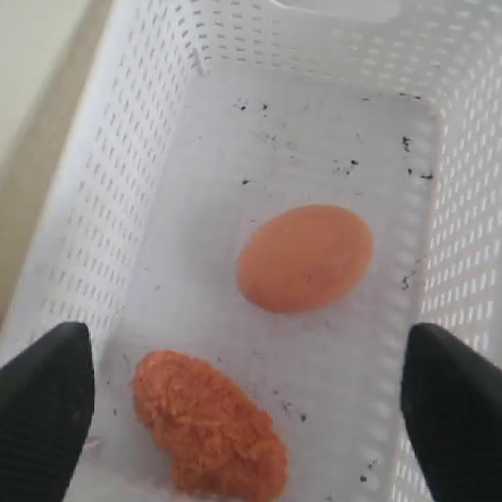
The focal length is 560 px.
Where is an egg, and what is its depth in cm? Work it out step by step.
Location: (306, 258)
Opposite edges: (237, 275), (373, 241)
Size in the image = √((373 - 237)² + (275 - 241)²) = 140 px
Physical size ≈ 6.0 cm
Depth = focal length · physical size / size in the image = 560 · 6.0 / 140 = 24.0 cm
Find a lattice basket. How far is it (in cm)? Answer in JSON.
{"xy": [262, 86], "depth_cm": 27.8}
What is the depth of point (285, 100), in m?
0.28
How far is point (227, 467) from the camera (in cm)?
21.0
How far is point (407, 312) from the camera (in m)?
0.24
